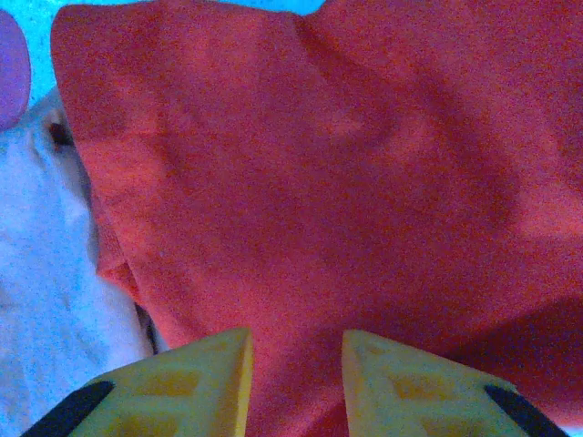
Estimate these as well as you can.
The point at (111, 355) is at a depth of 15 cm.
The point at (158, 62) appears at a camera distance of 13 cm.
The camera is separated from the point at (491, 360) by 9 cm.
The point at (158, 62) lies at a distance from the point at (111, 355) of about 12 cm.
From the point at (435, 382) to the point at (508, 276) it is 4 cm.
